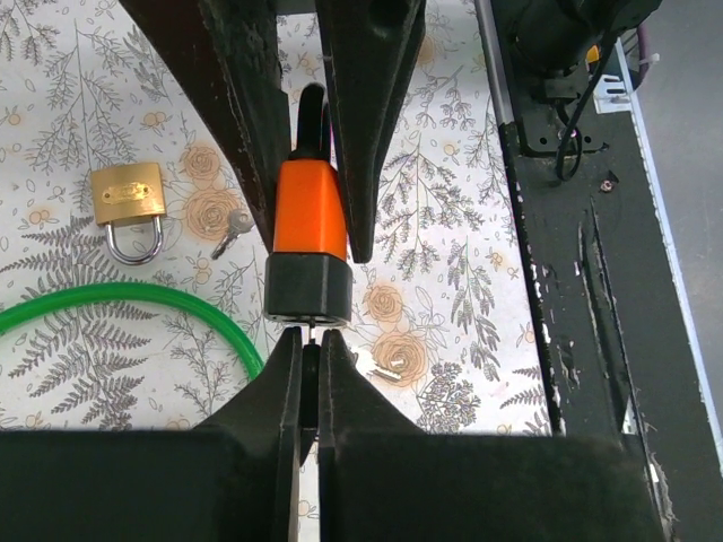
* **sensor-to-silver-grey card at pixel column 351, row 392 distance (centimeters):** not in view
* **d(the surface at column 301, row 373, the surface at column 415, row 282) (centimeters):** 27.1
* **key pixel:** column 310, row 328
